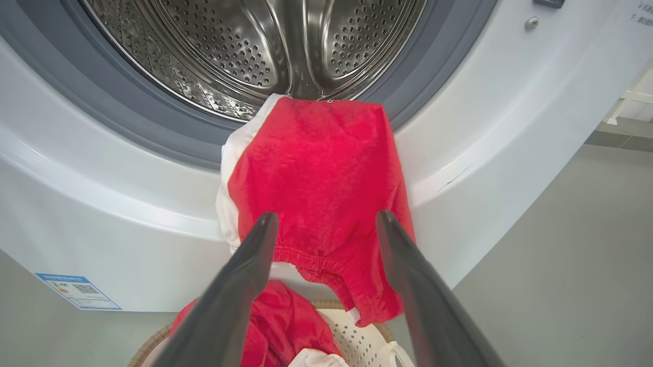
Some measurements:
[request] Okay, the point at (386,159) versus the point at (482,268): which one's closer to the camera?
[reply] The point at (386,159)
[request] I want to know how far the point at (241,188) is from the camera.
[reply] 0.189 metres
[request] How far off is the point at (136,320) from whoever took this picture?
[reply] 0.381 metres
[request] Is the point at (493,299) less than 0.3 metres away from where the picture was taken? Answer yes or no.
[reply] No
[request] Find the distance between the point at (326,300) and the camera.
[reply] 0.307 metres
